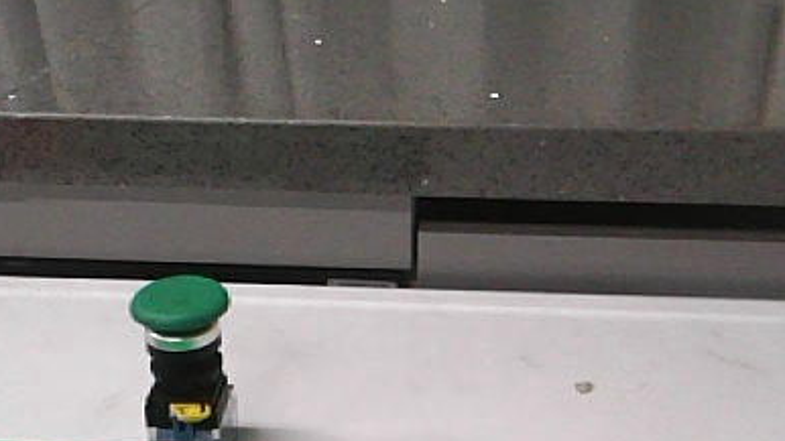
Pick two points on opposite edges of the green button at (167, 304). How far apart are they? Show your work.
True span ≈ 3.7 cm
Endpoints: (131, 304), (228, 304)
Span in pixels = 228 - 131 = 97 px
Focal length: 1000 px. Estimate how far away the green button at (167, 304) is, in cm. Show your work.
Distance = focal length · true span / span in pixels = 1000 · 3.7 / 97 = 38.1 cm
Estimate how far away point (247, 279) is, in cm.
57.4
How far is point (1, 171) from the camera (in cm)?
53.8
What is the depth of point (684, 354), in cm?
49.0
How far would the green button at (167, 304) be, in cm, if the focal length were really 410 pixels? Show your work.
Distance = focal length · true span / span in pixels = 410 · 3.7 / 97 = 15.6 cm
